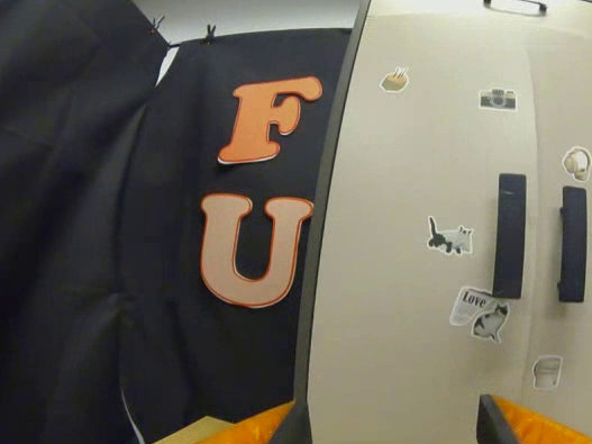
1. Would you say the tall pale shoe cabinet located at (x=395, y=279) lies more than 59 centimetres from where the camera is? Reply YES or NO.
NO
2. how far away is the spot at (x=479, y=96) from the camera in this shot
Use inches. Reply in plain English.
In camera coordinates, the spot at (x=479, y=96) has a depth of 15.6 inches.
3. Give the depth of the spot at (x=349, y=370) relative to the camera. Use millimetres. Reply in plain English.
The camera is separated from the spot at (x=349, y=370) by 388 millimetres.
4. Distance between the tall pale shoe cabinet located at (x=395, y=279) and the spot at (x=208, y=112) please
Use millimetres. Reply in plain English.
In the real scene, the tall pale shoe cabinet located at (x=395, y=279) and the spot at (x=208, y=112) are separated by 946 millimetres, point to point.
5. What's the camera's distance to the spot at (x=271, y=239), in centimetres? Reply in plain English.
The z-distance from the camera to the spot at (x=271, y=239) is 92.9 centimetres.
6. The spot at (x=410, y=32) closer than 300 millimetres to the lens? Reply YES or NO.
NO
